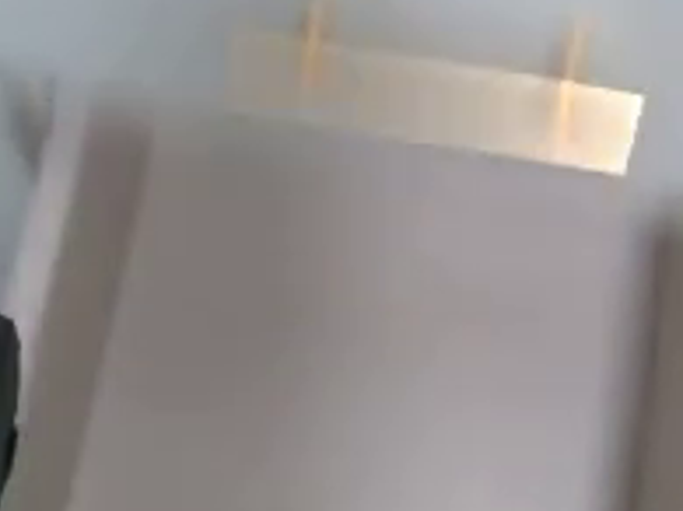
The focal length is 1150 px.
what depth is the surface at (x=376, y=85) at
=> 47 cm
what depth is the surface at (x=173, y=404) at
=> 67 cm
what depth is the surface at (x=250, y=351) at
=> 69 cm
what depth is the surface at (x=390, y=236) at
=> 68 cm
what depth is the surface at (x=436, y=358) at
=> 69 cm
what depth is the surface at (x=334, y=229) at
=> 68 cm
distance from the surface at (x=250, y=351) to the surface at (x=173, y=404)?
=> 6 cm
